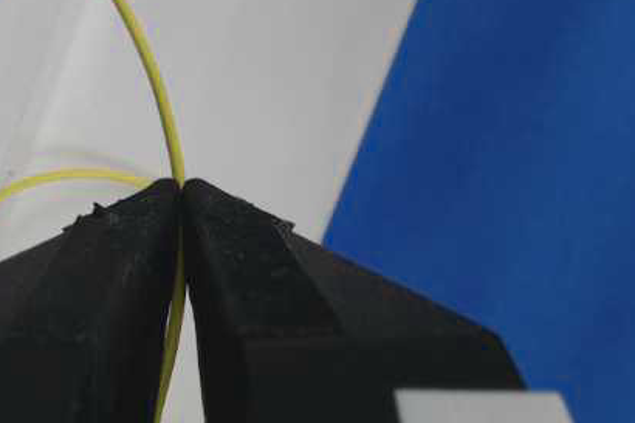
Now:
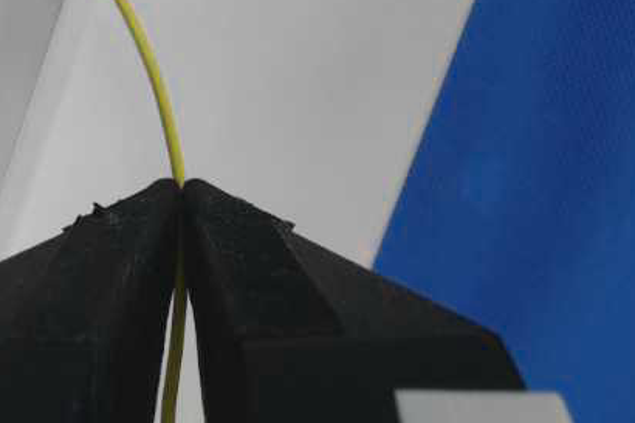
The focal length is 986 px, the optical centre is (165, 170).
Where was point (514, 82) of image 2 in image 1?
out of view
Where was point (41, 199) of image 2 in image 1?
out of view
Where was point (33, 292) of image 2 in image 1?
on the gripper
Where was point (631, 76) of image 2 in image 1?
out of view
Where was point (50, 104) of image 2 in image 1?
out of view
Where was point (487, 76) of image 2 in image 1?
out of view
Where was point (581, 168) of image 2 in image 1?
out of view
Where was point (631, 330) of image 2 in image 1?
out of view
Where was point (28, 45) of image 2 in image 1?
out of view
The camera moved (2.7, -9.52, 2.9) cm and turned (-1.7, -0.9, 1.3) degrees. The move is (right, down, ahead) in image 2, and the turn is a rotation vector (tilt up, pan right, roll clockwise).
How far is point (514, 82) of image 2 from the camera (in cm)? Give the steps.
In image 1: out of view, so can't triangulate
Depth by eye ≈ 23.1 cm
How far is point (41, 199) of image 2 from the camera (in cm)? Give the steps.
In image 1: out of view, so can't triangulate
Depth by eye ≈ 21.4 cm
